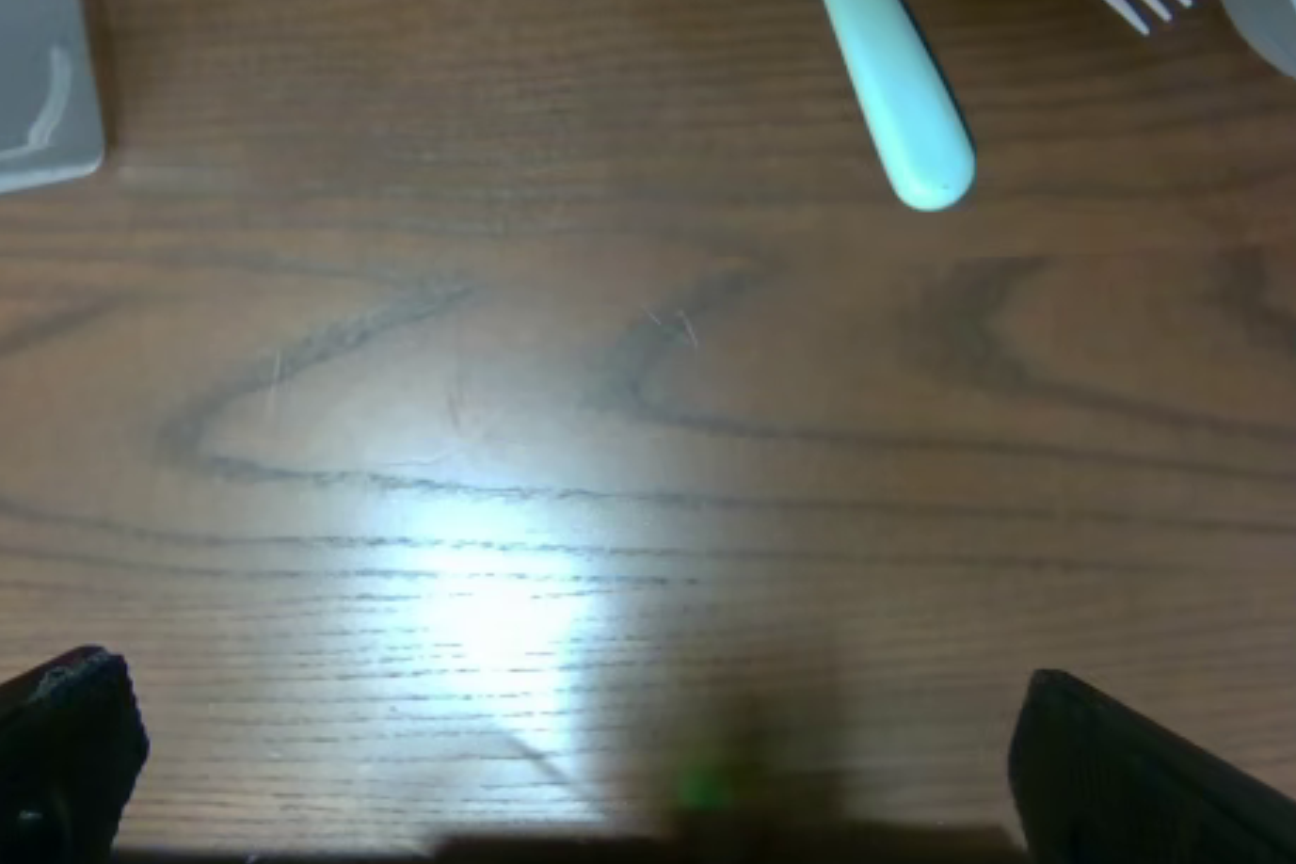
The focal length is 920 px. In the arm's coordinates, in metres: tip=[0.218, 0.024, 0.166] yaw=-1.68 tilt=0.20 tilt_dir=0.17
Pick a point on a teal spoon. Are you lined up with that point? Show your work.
Teal spoon: pixel (904, 103)
Where the gripper would land: (600, 378)
Offset right in the image ~ 0.078 m
Offset up in the image ~ 0.077 m
Image right, in the arm's axes = (cos(yaw), sin(yaw)) = (cos(-1.68), sin(-1.68)) = (-0.109, -0.994)
Image up, in the arm's axes = (-sin(yaw), cos(yaw)) = (0.994, -0.109)
Move = offset right * image right + offset up * image up = 0.078 * (-0.109, -0.994) + 0.077 * (0.994, -0.109) = (0.068, -0.086) m
Goal = tip + move = (0.218, 0.024) + (0.068, -0.086) = (0.286, -0.062) m
Length of the move = sqrt(0.068**2 + (-0.086)**2) = 0.110 m
Lined up (within 0.02 m)? 0.110 >= 0.02, so no
